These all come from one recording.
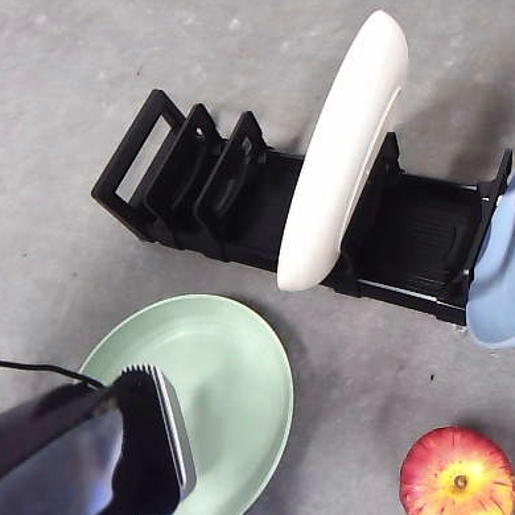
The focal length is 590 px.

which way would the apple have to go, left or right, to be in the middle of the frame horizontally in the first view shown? left
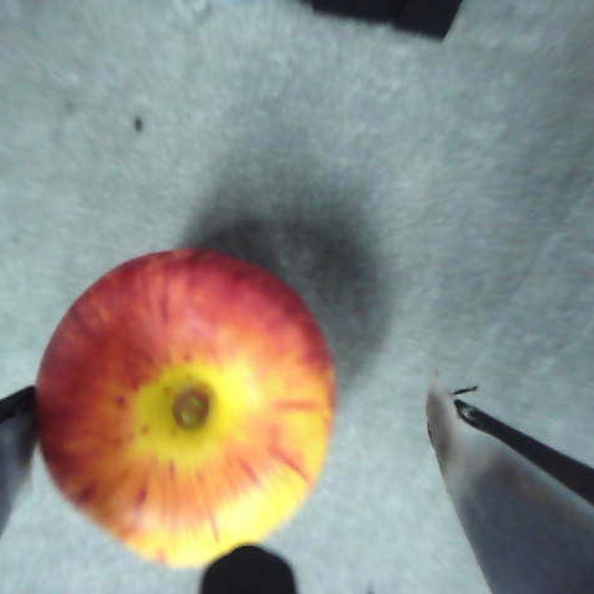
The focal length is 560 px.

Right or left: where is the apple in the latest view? left
